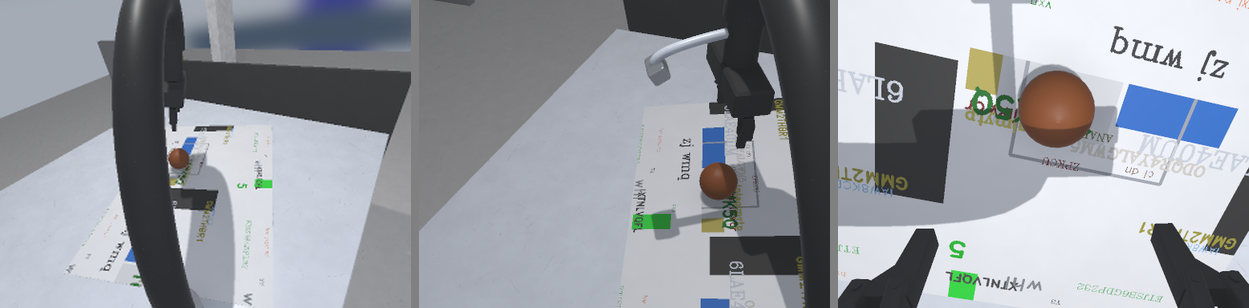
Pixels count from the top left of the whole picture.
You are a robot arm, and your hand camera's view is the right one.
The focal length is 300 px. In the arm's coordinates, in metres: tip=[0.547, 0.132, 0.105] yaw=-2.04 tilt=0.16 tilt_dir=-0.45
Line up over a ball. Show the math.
Ball: at (1056, 109)
Going straight down, the gripper lands at: (1042, 143)
Gap right in the image ≈ 0.011 m
Gap up in the image ≈ 0.032 m
Image right, in the arm's axes = (cos(yaw), sin(yaw)) = (cos(-2.04), sin(-2.04)) = (-0.452, -0.892)
Image up, in the arm's axes = (-sin(yaw), cos(yaw)) = (0.892, -0.452)
Move = gap right × image right + gap up × image up = 0.011 × (-0.452, -0.892) + 0.032 × (0.892, -0.452) = (0.024, -0.024) m
Goal = tip + move = (0.547, 0.132) + (0.024, -0.024) = (0.571, 0.108) m
Distance to move = √(0.024² + (-0.024)²) = 0.034 m
Lined up to begin with (within 0.02 m)? 0.034 ≥ 0.02, so no
